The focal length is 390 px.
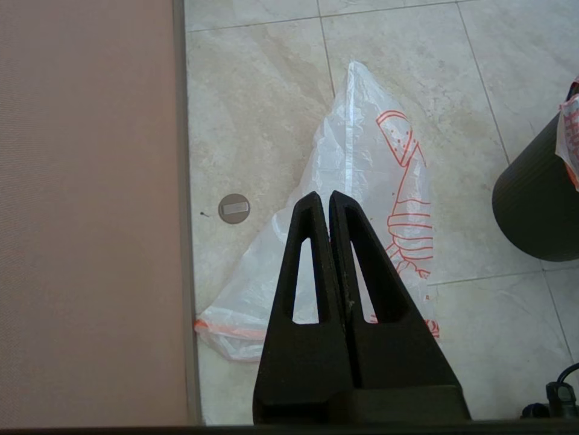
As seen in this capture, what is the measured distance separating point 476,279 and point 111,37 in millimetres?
652

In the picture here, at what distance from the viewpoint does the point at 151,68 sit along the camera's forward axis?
60.0cm

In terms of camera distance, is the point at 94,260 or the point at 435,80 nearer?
the point at 94,260

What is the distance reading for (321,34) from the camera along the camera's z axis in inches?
34.93

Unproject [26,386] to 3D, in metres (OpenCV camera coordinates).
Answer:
(-0.180, 0.115, 0.268)

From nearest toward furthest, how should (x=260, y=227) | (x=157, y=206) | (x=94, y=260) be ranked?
(x=94, y=260) → (x=157, y=206) → (x=260, y=227)

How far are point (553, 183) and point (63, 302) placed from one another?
22.48 inches

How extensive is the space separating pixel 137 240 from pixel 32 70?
0.702 ft

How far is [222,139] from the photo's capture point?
0.781 meters

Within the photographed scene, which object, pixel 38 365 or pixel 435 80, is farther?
pixel 435 80

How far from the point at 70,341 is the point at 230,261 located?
378 mm

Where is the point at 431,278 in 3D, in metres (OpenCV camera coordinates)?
(0.243, 0.105, 0.675)

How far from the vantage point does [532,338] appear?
0.640 m

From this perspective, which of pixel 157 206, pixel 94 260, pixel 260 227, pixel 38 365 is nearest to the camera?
pixel 38 365

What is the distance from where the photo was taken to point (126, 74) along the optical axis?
0.498 m

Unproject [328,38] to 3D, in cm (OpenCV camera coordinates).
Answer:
(8.6, -39.8, 88.3)

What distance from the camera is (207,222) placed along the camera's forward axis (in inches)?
28.18

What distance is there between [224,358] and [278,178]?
33.3 cm

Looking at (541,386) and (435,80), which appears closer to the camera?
(541,386)

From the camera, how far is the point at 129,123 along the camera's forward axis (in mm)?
492

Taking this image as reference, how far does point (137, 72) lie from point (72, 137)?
0.720 feet

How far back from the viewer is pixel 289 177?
2.455 ft

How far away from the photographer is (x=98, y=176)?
1.299ft
